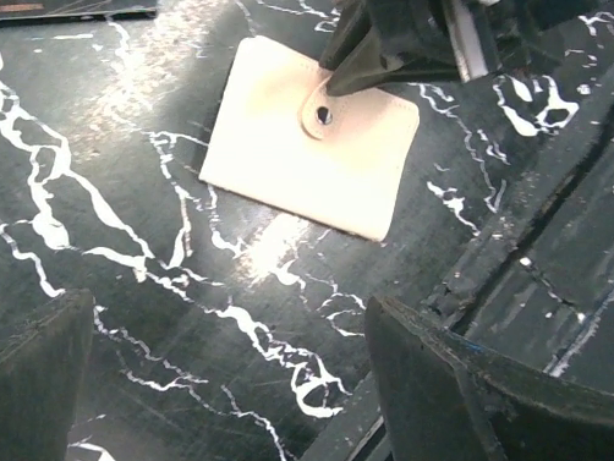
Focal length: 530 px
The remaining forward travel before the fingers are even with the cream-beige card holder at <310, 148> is 13.2 cm.
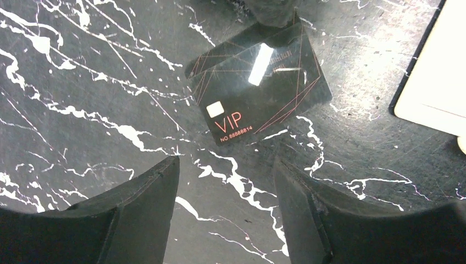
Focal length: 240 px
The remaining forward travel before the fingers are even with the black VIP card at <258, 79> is 4.9 cm.
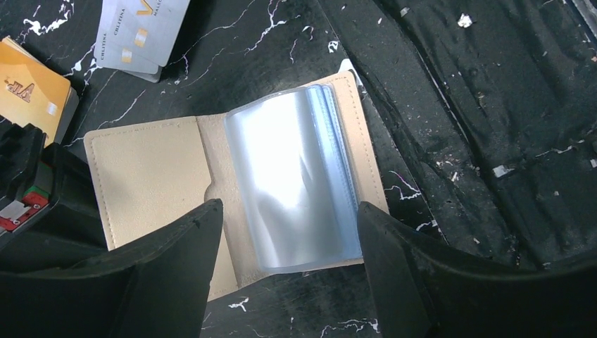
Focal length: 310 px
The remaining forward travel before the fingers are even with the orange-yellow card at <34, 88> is 11.5 cm.
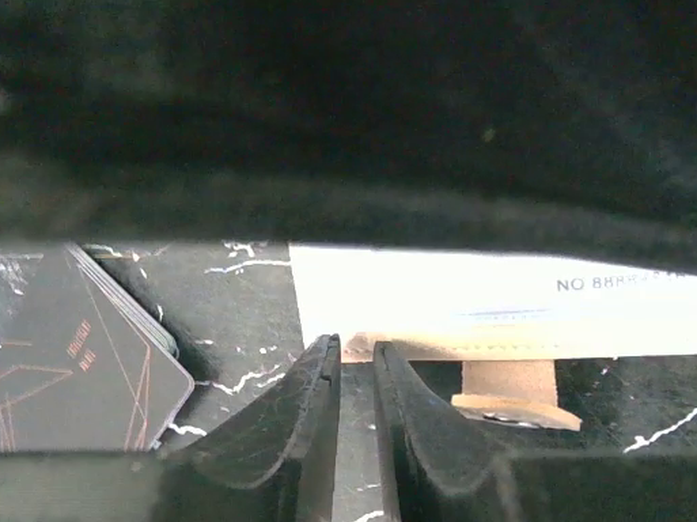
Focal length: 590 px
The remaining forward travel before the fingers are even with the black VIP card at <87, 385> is 1.2 cm.
